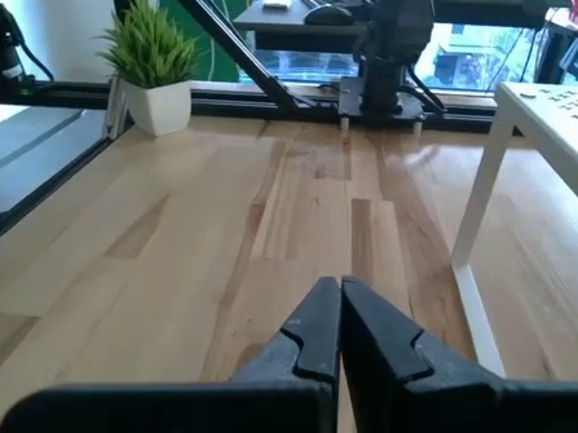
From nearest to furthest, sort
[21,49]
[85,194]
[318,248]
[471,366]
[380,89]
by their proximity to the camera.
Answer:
[471,366]
[318,248]
[85,194]
[380,89]
[21,49]

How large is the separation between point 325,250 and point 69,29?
9.788 ft

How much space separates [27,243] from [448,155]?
47.9 cm

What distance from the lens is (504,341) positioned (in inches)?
11.21

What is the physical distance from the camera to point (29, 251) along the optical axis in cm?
36.7

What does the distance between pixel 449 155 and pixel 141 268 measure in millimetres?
399

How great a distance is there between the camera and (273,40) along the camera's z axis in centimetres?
104.7

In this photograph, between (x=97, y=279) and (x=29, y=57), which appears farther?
(x=29, y=57)

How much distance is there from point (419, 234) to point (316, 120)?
30.3cm

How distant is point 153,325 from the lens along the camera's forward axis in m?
0.297

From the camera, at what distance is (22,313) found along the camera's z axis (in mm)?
306

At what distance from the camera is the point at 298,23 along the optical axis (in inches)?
39.54

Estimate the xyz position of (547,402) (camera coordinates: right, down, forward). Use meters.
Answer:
(0.021, 0.015, 0.033)

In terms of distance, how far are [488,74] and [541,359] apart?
3252 mm

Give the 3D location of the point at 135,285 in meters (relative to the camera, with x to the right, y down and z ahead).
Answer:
(-0.120, 0.054, 0.331)

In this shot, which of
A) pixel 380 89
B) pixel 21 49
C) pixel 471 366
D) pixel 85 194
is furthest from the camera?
pixel 21 49

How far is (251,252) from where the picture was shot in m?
0.368

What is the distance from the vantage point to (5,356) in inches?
10.82

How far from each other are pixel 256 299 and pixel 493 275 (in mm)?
197

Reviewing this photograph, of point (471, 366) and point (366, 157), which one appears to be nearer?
point (471, 366)

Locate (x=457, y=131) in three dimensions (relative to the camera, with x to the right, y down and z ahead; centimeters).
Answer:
(24.8, -12.6, 61.0)

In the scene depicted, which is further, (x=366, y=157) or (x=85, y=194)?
(x=366, y=157)

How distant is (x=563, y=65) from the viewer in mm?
2382
